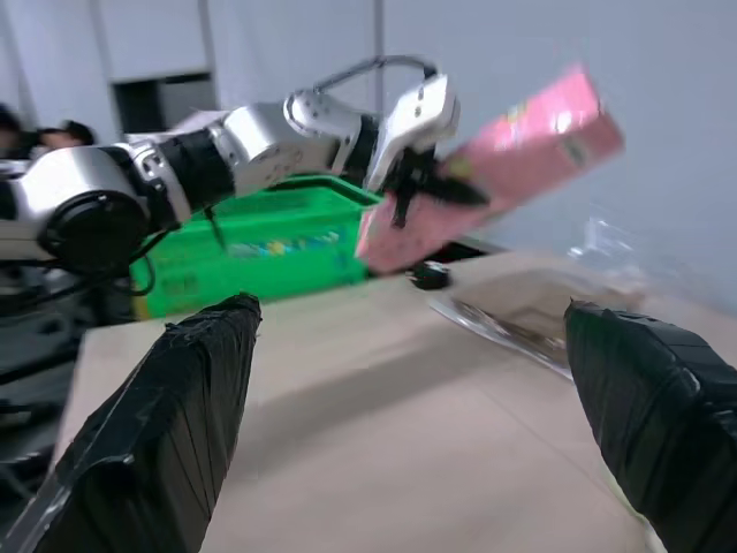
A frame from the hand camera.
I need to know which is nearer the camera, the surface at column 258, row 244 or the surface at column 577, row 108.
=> the surface at column 577, row 108
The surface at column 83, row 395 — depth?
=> approximately 0.458 metres
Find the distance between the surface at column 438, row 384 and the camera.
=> approximately 0.458 metres
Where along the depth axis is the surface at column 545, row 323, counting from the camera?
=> approximately 0.504 metres
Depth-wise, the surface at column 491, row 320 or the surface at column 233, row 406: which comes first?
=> the surface at column 233, row 406
